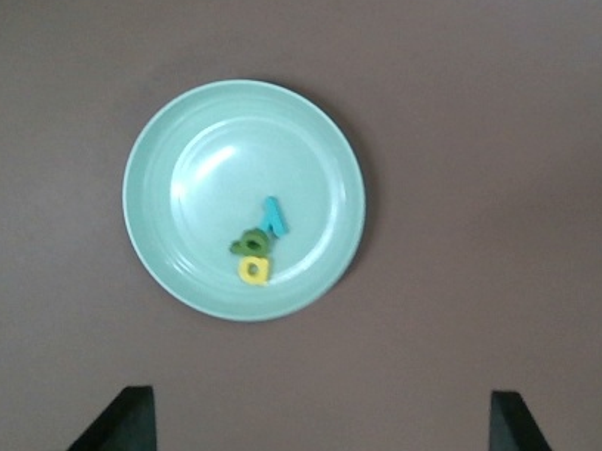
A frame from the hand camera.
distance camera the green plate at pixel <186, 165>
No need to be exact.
0.49 meters
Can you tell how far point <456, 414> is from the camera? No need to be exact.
0.51 meters
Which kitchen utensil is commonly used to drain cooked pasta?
A colander
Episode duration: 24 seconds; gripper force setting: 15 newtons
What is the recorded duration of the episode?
24 seconds
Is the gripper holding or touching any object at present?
The gripper does not appear to be holding or touching anything.
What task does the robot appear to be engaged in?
Possibly picking or placing small letter-shaped pieces
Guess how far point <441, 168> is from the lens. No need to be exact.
0.47 meters
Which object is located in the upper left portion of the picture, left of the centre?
A round, pale green-blue plate
